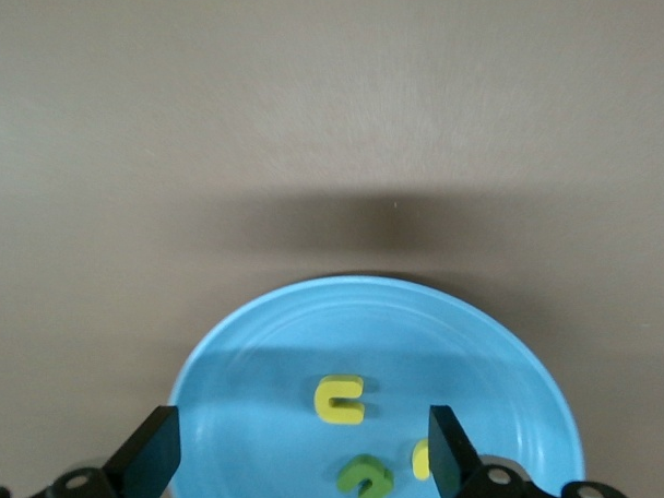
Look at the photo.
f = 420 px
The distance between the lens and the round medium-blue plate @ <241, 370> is 21 cm.
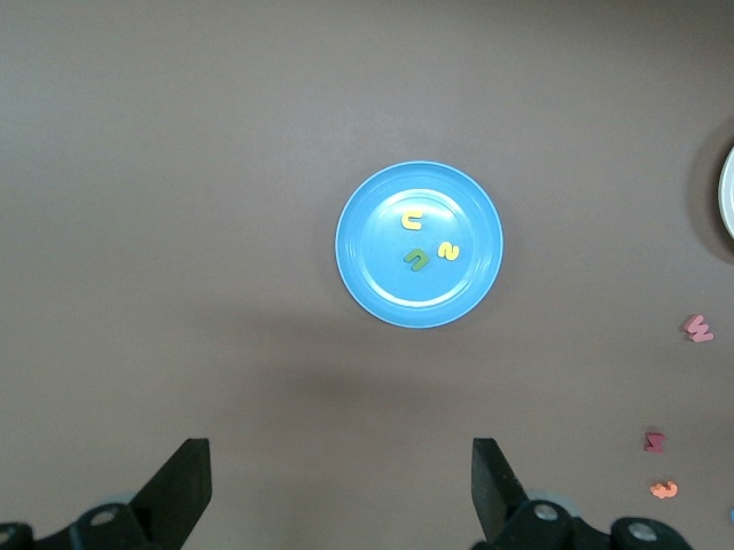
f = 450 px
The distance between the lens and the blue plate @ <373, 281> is 55 cm.
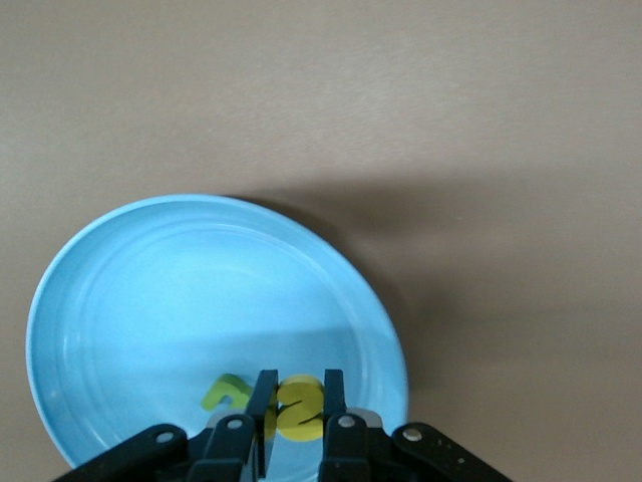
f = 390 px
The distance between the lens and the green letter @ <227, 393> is 21 cm.
